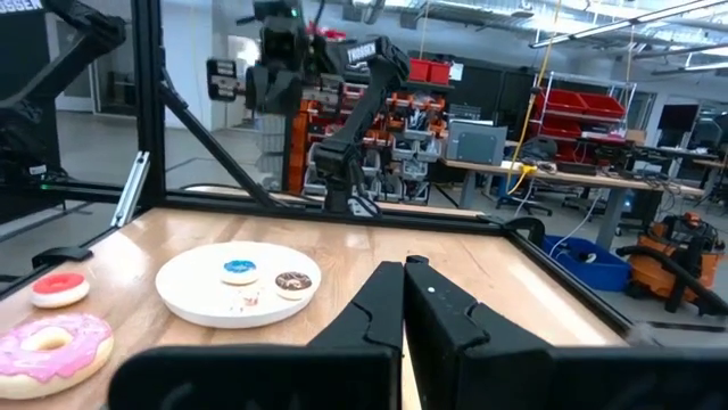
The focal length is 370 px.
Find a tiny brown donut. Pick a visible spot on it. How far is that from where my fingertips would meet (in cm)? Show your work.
Where the fingertips would meet: pixel (401, 270), depth: about 10.9 cm
Tiny brown donut: pixel (294, 283), depth: about 46.4 cm
Forward = object depth - fingertip depth = 46.4 - 10.9 = 35.5 cm
Right of the fingertips: about -10.1 cm
Down from the fingertips: about 7.7 cm
Total distance = sqrt(forward^2 + right^2 + down^2) = sqrt(35.5^2 + (-10.1)^2 + 7.7^2) = 37.7 cm
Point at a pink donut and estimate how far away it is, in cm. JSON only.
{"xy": [57, 347], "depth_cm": 30.6}
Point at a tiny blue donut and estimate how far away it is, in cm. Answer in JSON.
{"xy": [236, 267], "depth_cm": 48.1}
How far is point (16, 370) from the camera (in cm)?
27.3
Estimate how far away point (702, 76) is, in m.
4.701
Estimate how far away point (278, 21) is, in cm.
49.1
